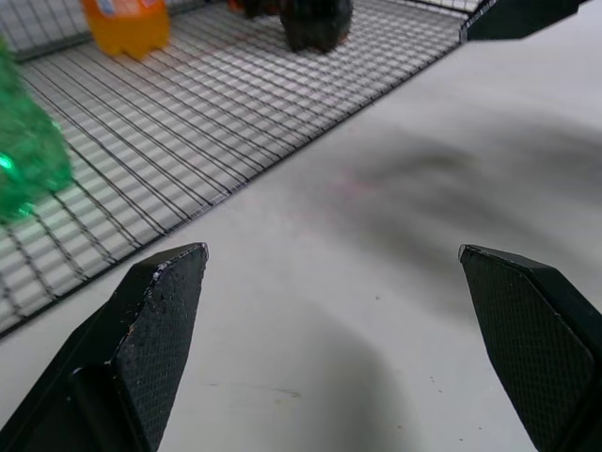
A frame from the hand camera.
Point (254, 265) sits 6.4 in from the camera.
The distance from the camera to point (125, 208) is 7.5 in.
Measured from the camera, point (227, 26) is 14.0 in away.
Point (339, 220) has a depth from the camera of 7.0 in.
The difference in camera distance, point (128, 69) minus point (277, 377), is 6.8 in.
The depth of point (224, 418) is 4.6 in.
